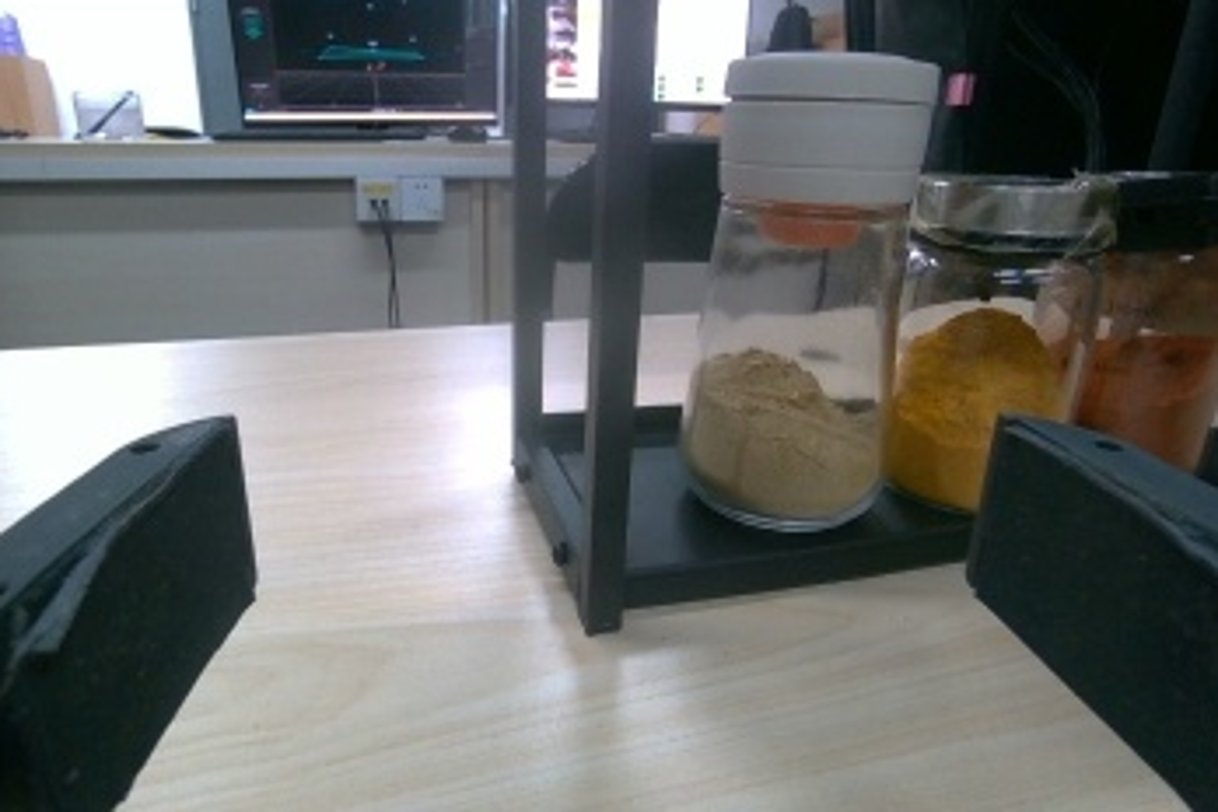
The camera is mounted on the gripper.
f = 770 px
gripper opening for the white-capped jar at [827, 110]	2.4 inches
the white-capped jar at [827, 110] span	6.0 inches
